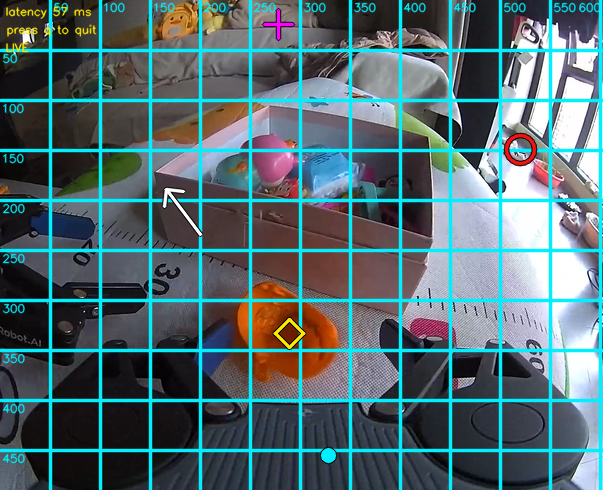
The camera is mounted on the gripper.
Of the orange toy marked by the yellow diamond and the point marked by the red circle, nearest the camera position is the orange toy marked by the yellow diamond.
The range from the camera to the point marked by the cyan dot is 4.1 centimeters.
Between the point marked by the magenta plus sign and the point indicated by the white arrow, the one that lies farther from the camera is the point marked by the magenta plus sign.
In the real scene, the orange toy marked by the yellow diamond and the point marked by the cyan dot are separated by 10.8 centimeters, point to point.
